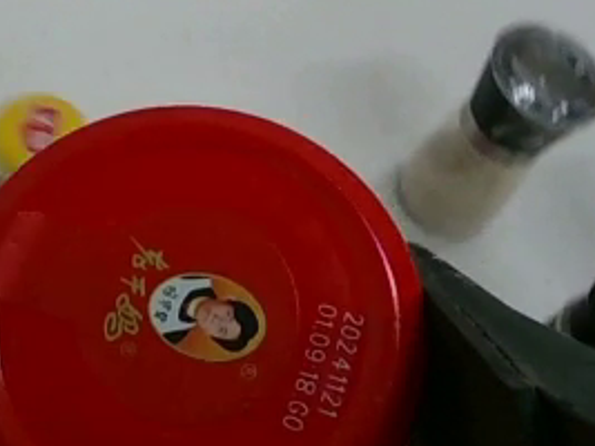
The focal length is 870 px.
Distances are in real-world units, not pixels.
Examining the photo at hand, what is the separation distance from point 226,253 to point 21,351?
0.029 meters

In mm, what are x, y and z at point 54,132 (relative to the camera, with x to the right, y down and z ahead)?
(-79, -30, 277)

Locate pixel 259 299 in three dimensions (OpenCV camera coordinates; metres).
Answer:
(-0.005, 0.010, 0.115)

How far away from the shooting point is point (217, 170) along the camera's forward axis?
121mm

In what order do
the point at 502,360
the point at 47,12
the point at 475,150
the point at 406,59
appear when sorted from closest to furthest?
the point at 502,360
the point at 475,150
the point at 47,12
the point at 406,59

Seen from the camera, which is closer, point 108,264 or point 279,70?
point 108,264

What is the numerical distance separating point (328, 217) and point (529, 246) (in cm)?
45.3

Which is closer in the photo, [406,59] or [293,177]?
[293,177]

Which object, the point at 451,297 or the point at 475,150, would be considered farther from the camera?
the point at 475,150

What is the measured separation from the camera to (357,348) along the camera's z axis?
0.375 ft

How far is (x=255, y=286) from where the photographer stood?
0.379 feet

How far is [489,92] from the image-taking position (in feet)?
1.451

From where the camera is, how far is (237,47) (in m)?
0.562

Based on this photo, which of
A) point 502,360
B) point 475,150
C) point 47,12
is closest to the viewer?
point 502,360

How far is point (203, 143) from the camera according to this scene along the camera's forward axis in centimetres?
12.2

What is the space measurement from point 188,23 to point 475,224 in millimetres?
222

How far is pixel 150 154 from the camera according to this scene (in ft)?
0.395

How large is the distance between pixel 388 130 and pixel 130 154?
17.92 inches

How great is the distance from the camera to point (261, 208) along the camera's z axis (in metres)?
0.120

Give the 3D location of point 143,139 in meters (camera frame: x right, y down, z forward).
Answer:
(-0.022, -0.012, 0.121)

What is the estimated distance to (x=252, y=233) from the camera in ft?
0.387

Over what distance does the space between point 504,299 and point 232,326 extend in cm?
43.9

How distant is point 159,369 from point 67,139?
36 millimetres
